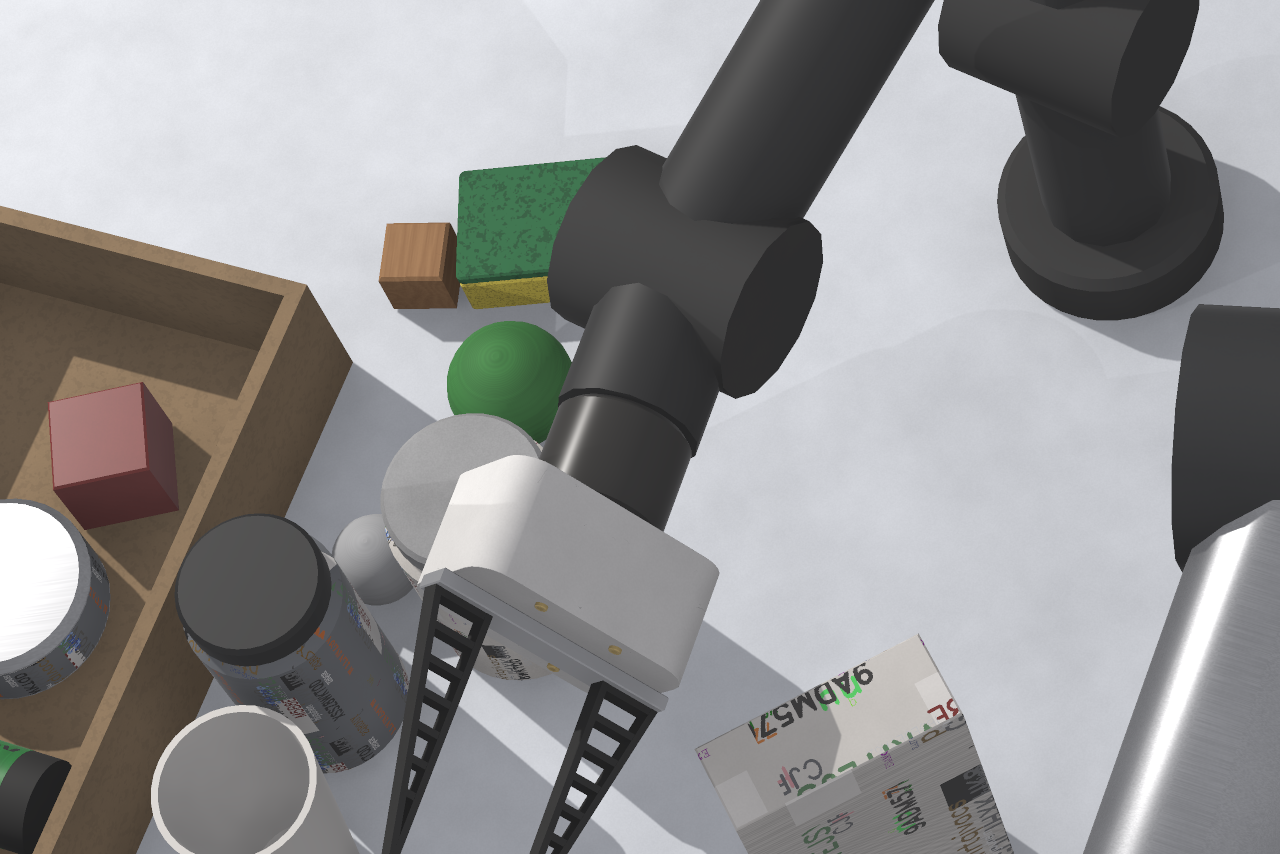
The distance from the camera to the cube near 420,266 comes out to six feet.
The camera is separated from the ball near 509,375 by six feet.
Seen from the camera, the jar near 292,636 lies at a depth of five feet.
